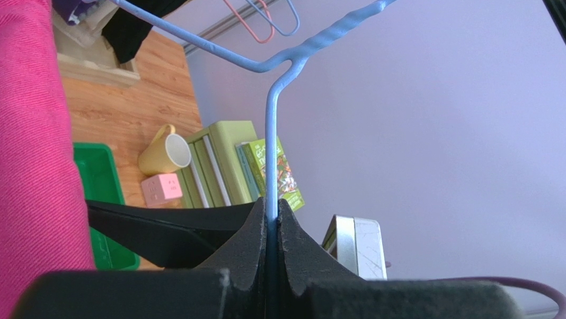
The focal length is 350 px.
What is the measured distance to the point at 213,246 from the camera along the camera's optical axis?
0.693ft

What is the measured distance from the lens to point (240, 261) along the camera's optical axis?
7.8 centimetres

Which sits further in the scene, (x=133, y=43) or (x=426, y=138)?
(x=426, y=138)

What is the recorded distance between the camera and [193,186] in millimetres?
868

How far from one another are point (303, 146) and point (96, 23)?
0.592 m

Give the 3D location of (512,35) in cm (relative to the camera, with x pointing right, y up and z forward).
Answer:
(52.1, 28.2, 78.4)

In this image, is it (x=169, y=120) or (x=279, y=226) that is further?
(x=169, y=120)

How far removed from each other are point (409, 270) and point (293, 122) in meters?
0.496

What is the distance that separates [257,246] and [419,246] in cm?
84.9

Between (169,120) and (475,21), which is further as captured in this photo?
(169,120)

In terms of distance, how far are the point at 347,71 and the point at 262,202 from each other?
2.874 ft

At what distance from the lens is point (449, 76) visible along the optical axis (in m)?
0.836

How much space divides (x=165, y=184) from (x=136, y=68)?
29.8cm

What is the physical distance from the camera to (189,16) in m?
1.042

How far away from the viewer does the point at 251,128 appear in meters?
0.925

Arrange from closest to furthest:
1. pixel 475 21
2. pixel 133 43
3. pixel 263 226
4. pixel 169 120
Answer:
pixel 263 226 → pixel 133 43 → pixel 475 21 → pixel 169 120

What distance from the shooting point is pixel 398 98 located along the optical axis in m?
0.885

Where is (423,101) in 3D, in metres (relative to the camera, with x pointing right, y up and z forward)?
(0.349, 0.145, 0.858)

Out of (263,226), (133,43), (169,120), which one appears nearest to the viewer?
(263,226)

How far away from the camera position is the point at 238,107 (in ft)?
3.590

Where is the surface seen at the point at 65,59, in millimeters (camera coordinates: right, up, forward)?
(-422, 193, 649)

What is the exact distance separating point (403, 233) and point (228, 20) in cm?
83.3

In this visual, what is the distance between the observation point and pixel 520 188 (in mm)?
764
